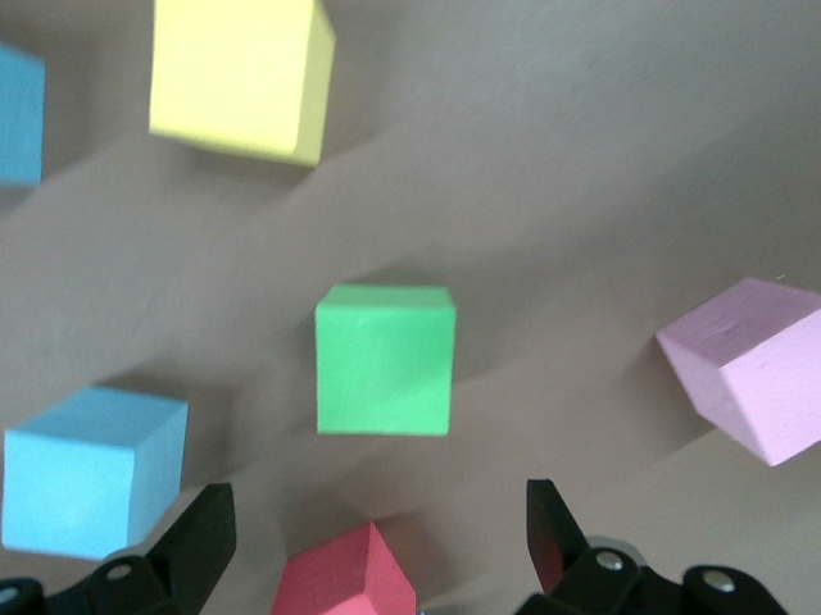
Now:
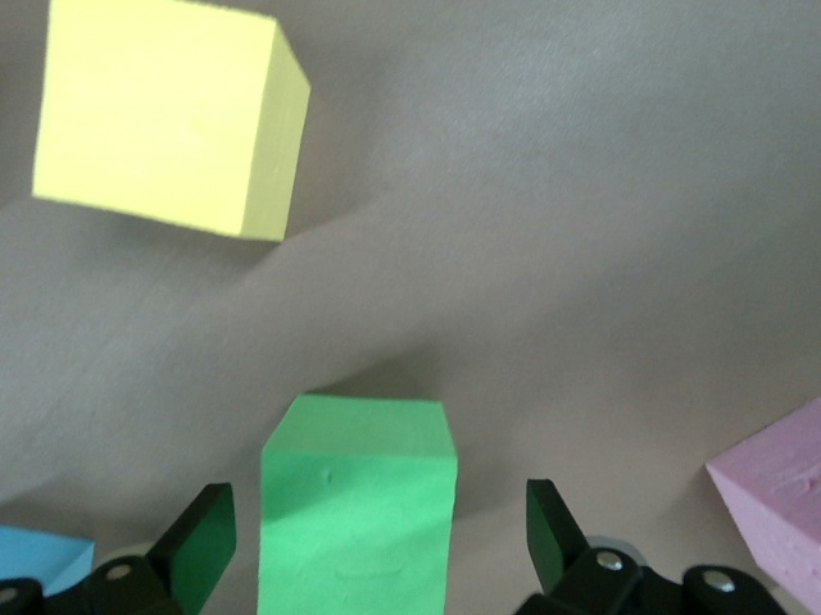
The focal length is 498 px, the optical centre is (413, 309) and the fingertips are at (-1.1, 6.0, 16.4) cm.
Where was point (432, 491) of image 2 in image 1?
[437, 333]
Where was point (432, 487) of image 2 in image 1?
[437, 330]
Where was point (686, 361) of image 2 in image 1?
[640, 252]
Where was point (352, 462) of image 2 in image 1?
[380, 314]
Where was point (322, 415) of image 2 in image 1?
[356, 292]
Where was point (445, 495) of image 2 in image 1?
[447, 334]
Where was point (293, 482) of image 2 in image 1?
[339, 329]
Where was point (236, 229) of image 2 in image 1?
[292, 147]
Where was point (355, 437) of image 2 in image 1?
[381, 301]
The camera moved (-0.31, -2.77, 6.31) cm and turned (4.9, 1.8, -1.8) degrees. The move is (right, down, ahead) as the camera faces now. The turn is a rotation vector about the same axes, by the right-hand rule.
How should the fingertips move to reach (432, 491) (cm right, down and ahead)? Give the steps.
In image 1: (437, 333)
Lens distortion: small
Corrected for the turn = (437, 333) rotated by (-4.9, -1.8, 1.8) degrees = (420, 376)
Shift in y = 376 - 491 = -115 px
Pixels from centre = 376 - 309 = 67 px
Depth = (focal length * move down - pixels from centre * move ahead) / shift = (498 * (-2.77) - 67 * 6.31) / (-115) = (-1379.46 - 422.77) / (-115) = -1802.23 / (-115) = 15.7 cm
Right of the camera = (x - centre x) * depth / focal length = (432 - 413) * 15.7 / 498 = 0.6 cm
Down from the camera = (y - centre y) * depth / focal length = (491 - 309) * 15.7 / 498 = 5.7 cm
From the fingertips = (right, down, depth) - fingertips = (0.6, 5.7, 15.7) - (-1.1, 6.0, 16.4) = (1.7, -0.3, -0.7) cm
Between the fingers? yes
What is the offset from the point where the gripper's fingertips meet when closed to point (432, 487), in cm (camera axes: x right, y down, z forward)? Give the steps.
In image 1: (437, 330)
Lens distortion: small
Corrected for the turn = (437, 330) rotated by (-4.9, -1.8, 1.8) degrees = (420, 373)
Shift in y = 373 - 487 = -114 px
Pixels from centre = 373 - 309 = 64 px
Depth = (focal length * move down - pixels from centre * move ahead) / shift = (498 * (-2.77) - 64 * 6.31) / (-114) = (-1379.46 - 403.84) / (-114) = -1783.3 / (-114) = 15.6 cm
Right of the camera = (x - centre x) * depth / focal length = (432 - 413) * 15.6 / 498 = 0.6 cm
Down from the camera = (y - centre y) * depth / focal length = (487 - 309) * 15.6 / 498 = 5.6 cm
From the fingertips = (right, down, depth) - fingertips = (0.6, 5.6, 15.6) - (-1.1, 6.0, 16.4) = (1.7, -0.4, -0.8) cm
Between the fingers? yes
